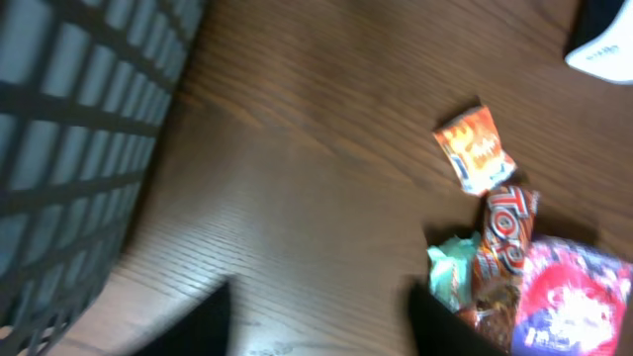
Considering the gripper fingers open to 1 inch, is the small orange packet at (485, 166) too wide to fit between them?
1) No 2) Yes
2) Yes
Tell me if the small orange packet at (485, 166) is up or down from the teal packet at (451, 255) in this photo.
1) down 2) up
2) up
